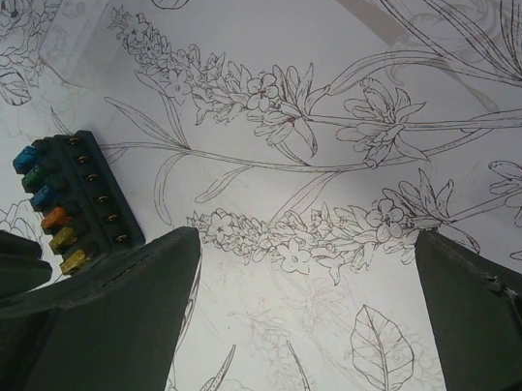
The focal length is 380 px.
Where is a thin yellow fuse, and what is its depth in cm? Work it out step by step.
Position in the image: (78, 257)
Edge pixels: (62, 272), (86, 253)
Span in pixels = √((86 − 62)² + (272 − 253)²) = 31 px
Actual span ≈ 1.9 cm
Depth = focal length × actual span / span in pixels = 380 × 1.9 / 31 = 23.3 cm
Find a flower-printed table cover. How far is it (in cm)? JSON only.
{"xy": [313, 111], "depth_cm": 20.9}
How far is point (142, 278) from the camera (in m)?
0.10
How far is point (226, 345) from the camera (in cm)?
23.5
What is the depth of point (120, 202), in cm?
25.7
